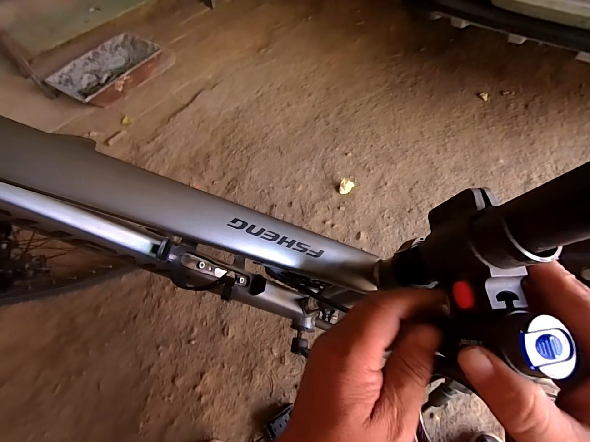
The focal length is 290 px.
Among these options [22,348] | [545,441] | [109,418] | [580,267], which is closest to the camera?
[545,441]

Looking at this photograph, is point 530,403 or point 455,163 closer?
point 530,403

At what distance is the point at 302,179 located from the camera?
1047mm

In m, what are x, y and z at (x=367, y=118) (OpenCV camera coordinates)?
(0.298, -0.424, 1.201)

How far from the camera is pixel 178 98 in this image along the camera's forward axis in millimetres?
1291

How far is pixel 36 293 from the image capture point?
78.4cm

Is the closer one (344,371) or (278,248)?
(344,371)

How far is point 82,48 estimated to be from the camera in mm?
1476

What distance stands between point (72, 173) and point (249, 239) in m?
0.123

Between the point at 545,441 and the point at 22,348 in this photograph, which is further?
the point at 22,348

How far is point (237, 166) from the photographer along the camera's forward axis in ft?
3.577

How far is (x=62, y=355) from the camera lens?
75.3 cm

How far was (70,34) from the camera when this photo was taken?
4.383ft

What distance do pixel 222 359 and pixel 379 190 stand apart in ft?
2.351

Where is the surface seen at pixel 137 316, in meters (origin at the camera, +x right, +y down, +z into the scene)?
(-0.435, 0.265, 0.799)

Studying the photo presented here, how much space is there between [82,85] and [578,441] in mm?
1695

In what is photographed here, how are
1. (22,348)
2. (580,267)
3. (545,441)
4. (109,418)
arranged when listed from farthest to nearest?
(22,348) → (109,418) → (580,267) → (545,441)

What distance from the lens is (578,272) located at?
0.650ft

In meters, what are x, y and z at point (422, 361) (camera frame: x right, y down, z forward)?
(0.075, 0.083, 0.171)

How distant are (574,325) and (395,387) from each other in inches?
3.74

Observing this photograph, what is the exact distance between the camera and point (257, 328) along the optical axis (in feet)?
2.591

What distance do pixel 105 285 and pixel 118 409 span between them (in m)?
0.325

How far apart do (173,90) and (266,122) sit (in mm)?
489
